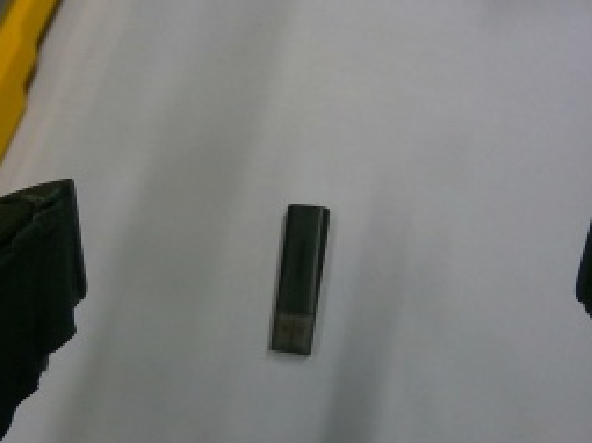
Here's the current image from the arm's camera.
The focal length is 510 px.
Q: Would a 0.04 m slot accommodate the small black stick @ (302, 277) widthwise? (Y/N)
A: Y
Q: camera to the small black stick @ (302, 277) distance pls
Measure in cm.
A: 21 cm
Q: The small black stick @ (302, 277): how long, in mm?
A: 60 mm
